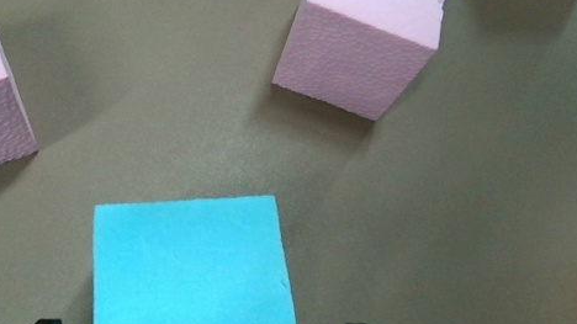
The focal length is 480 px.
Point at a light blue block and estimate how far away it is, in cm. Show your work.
Pixel: (196, 322)
Endpoints: (94, 314), (292, 303)
Span in the image = √((292 - 94)² + (314 - 303)²) = 198 px
Real span ≈ 5.7 cm
Distance from the camera = focal length × real span / span in the image = 480 × 5.7 / 198 = 13.8 cm
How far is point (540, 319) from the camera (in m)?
0.221
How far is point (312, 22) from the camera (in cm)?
20.7
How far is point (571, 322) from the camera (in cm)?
22.3
